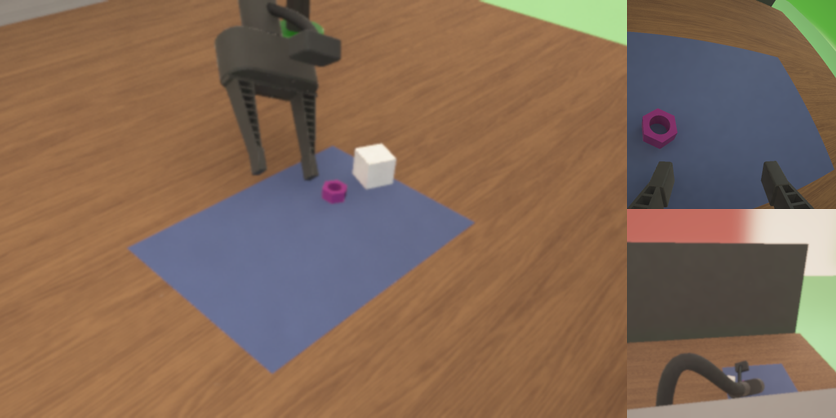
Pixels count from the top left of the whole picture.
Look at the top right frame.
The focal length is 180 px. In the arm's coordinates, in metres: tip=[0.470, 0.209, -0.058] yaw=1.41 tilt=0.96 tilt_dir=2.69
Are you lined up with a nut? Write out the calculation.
Nut: at (663, 120)
Spot straight below the gripper: (707, 179)
Error right in the image ≈ -0.041 m
Error up in the image ≈ 0.041 m
Image right, in the arm's axes = (cos(yaw), sin(yaw)) = (cos(1.41), sin(1.41)) = (0.160, 0.987)
Image up, in the arm's axes = (-sin(yaw), cos(yaw)) = (-0.987, 0.160)
Move = error right · image right + error up · image up = -0.041 · (0.160, 0.987) + 0.041 · (-0.987, 0.160) = (-0.047, -0.034) m
Target = tip + move = (0.470, 0.209) + (-0.047, -0.034) = (0.423, 0.175) m
Distance to move = √((-0.047)² + (-0.034)²) = 0.058 m
Lined up (within 0.02 m)? 0.058 ≥ 0.02, so no
